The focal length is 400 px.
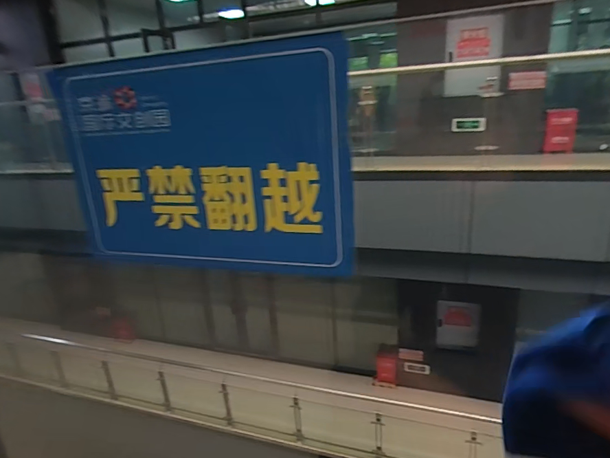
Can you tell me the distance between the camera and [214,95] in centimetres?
34.4

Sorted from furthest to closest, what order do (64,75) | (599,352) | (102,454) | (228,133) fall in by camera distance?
(102,454), (64,75), (228,133), (599,352)

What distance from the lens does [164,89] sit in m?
0.354

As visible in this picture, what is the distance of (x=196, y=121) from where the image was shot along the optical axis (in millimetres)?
358

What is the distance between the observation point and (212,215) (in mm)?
383

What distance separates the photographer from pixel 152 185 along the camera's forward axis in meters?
0.397

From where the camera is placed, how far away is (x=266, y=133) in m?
0.341

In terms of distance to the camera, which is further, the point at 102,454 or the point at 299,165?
the point at 102,454

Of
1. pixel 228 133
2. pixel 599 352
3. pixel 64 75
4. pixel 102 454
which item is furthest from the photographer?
pixel 102 454

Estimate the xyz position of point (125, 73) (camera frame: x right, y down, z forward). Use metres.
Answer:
(-0.160, -0.139, 0.361)

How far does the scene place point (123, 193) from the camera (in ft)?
1.344

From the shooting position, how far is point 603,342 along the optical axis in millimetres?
271

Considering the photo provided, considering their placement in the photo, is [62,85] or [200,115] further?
[62,85]

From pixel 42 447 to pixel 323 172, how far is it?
1.324 meters

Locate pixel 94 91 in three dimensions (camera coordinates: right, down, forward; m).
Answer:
(-0.203, -0.133, 0.389)

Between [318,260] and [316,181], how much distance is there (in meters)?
0.069

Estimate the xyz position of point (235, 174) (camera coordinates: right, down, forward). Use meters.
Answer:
(-0.062, -0.049, 0.362)

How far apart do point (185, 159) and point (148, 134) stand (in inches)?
1.72

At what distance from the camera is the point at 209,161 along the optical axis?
367mm

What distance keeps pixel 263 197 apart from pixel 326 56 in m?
0.127

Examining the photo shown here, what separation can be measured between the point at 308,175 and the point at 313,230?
48 mm

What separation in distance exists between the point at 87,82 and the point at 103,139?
55mm

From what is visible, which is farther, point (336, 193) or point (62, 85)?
point (62, 85)
